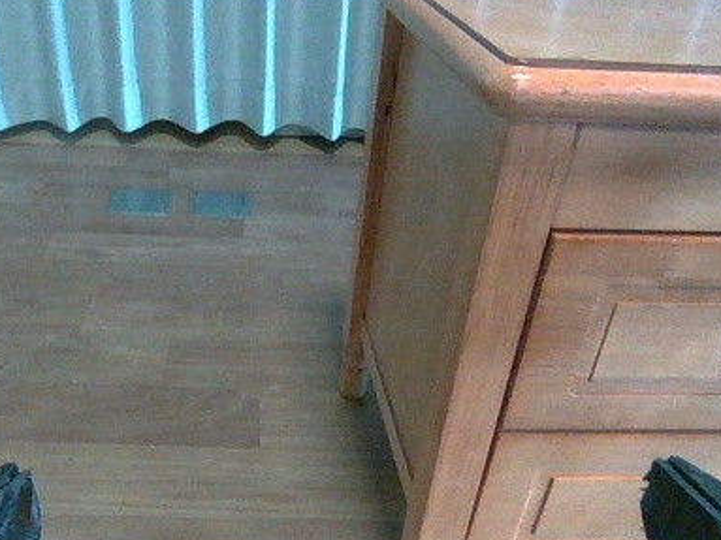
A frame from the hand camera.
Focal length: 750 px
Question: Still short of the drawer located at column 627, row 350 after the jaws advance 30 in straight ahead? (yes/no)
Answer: No

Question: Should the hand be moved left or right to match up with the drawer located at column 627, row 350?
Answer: Should be right.

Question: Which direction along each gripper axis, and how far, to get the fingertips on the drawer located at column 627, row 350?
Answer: Move 9.1 in to the right, 7.1 in down and 13.4 in forward.

